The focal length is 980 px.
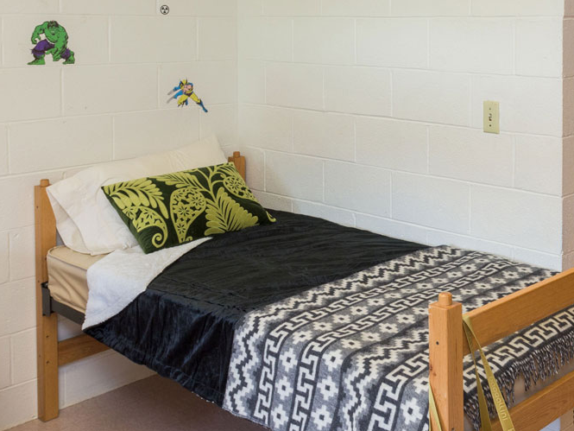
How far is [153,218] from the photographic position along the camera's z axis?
3.51 m

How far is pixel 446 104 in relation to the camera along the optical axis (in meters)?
3.38

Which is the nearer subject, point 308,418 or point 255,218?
point 308,418

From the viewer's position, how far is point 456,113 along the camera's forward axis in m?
3.35

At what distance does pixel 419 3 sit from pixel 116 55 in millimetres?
1156

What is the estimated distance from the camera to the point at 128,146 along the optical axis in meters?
3.89

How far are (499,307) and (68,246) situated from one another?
1.95 meters

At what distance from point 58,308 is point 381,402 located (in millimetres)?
1696

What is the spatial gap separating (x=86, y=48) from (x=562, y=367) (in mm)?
2137

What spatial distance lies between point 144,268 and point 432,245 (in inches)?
38.4

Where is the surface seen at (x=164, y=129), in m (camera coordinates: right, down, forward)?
(-0.46, -0.33, 3.98)

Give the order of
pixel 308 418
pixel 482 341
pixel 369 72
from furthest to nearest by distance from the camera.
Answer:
1. pixel 369 72
2. pixel 308 418
3. pixel 482 341

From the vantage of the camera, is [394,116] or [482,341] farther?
[394,116]

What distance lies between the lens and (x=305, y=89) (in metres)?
3.91

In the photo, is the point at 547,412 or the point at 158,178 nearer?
the point at 547,412

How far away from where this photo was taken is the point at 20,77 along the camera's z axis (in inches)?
140

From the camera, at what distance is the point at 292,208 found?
4.09 m

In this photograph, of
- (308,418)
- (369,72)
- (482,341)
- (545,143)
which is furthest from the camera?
(369,72)

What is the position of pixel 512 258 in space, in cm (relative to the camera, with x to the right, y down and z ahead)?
(75, 15, 323)

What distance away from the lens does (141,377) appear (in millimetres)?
4055

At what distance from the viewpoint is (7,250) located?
3.63 metres

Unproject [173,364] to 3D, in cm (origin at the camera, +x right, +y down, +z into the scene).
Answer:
(-32, 44, 303)

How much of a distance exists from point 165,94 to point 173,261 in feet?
2.84
